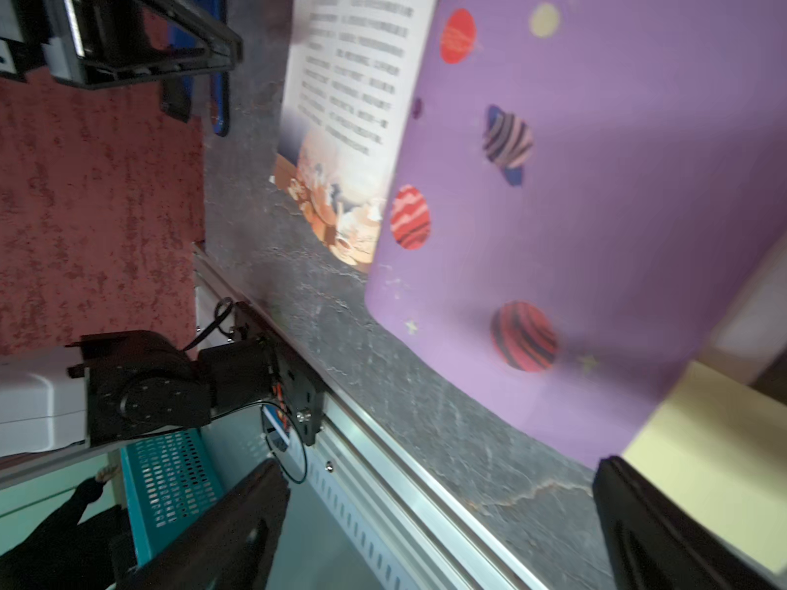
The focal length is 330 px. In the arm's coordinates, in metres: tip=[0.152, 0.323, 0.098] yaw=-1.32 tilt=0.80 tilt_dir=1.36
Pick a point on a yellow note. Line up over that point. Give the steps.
Yellow note: at (759, 472)
Where the gripper would land: (545, 398)
Error right in the image ≈ 0.070 m
Error up in the image ≈ -0.011 m
Image right, in the arm's axes = (cos(yaw), sin(yaw)) = (cos(-1.32), sin(-1.32)) = (0.248, -0.969)
Image up, in the arm's axes = (-sin(yaw), cos(yaw)) = (0.969, 0.248)
Move = error right * image right + error up * image up = 0.070 * (0.248, -0.969) + (-0.011) * (0.969, 0.248) = (0.007, -0.071) m
New position = tip + move = (0.152, 0.323) + (0.007, -0.071) = (0.159, 0.252) m
Length of the move = sqrt(0.007^2 + (-0.071)^2) = 0.071 m
Already lined up (within 0.02 m)? 0.071 >= 0.02, so no
